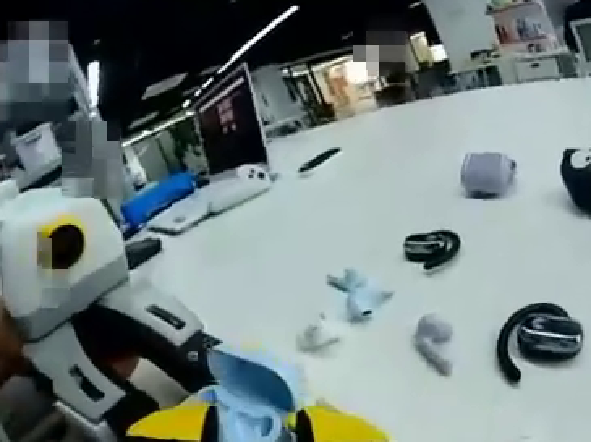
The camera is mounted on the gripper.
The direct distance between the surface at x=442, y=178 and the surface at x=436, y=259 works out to 0.177 meters.
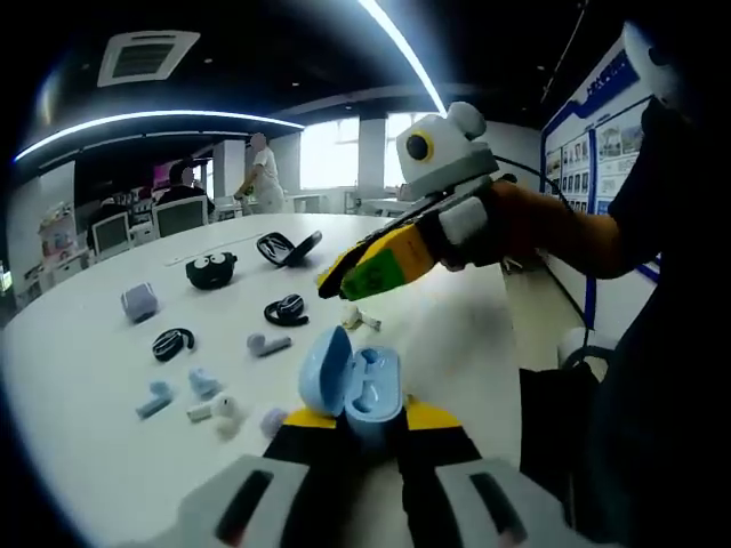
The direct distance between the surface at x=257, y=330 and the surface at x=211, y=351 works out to 0.045 meters.
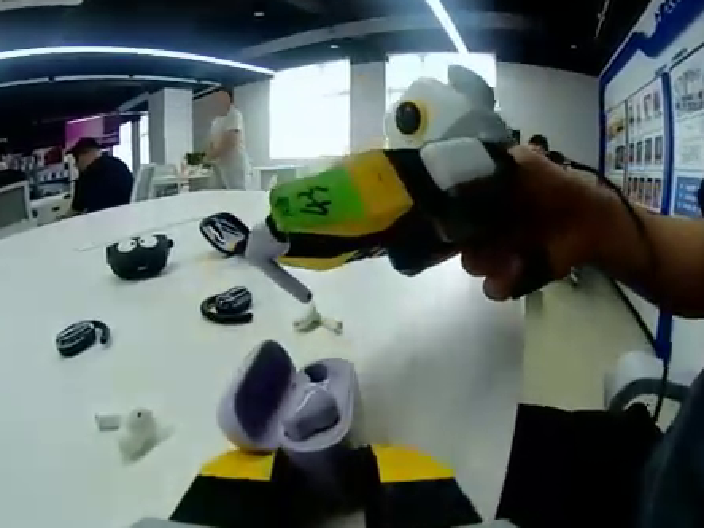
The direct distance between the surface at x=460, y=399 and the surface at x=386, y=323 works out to 0.086 meters.
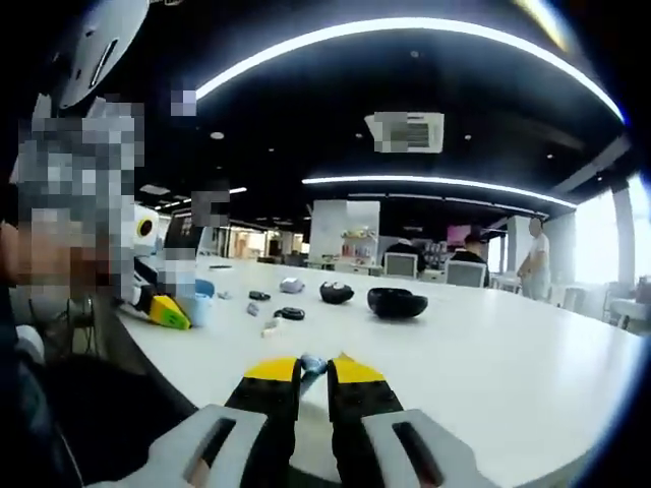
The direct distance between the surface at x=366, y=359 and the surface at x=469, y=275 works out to 2.007 meters.
